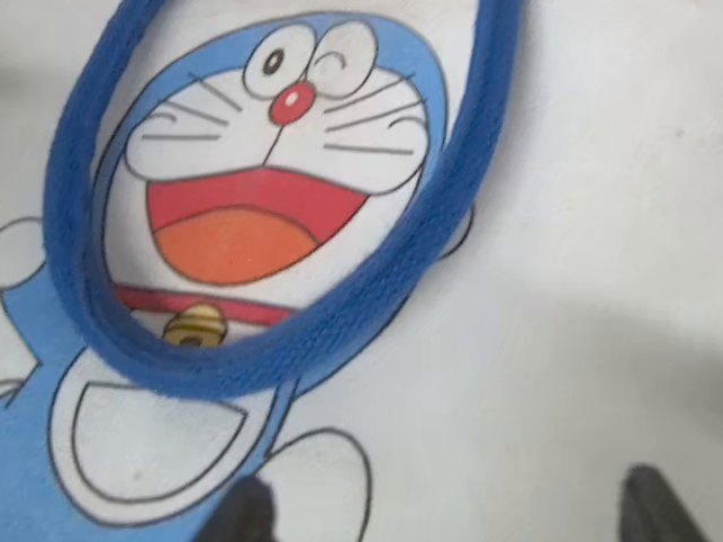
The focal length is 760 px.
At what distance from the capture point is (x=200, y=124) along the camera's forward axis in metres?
0.266

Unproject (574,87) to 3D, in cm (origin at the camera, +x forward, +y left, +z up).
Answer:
(19.9, -5.8, 4.7)

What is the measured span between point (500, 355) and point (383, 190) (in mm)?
58

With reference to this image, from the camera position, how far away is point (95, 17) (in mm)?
326

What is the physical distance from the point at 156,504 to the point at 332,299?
0.230ft

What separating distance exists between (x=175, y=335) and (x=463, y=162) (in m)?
0.101

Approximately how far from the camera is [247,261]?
237 millimetres

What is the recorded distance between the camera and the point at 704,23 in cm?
19.0

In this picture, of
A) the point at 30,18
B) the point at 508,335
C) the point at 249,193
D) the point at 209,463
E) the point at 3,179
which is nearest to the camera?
the point at 508,335

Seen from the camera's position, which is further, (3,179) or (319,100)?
(3,179)

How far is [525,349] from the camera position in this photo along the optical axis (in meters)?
0.191

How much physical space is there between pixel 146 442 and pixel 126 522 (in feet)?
0.061

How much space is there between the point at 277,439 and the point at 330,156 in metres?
0.077

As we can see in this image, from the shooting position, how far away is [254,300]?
0.760 feet

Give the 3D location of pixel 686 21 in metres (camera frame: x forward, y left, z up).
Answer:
(0.192, -0.089, 0.062)

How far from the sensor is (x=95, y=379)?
0.247 meters

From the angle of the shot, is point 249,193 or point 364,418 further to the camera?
point 249,193

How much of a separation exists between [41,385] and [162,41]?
121 mm

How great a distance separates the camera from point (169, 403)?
23.3 cm

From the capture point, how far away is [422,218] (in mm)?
197

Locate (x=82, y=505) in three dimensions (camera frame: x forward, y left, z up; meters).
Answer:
(0.235, 0.075, -0.057)

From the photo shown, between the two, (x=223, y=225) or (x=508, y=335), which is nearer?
(x=508, y=335)

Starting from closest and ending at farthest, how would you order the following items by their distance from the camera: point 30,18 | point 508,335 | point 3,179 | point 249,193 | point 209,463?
point 508,335 → point 209,463 → point 249,193 → point 3,179 → point 30,18
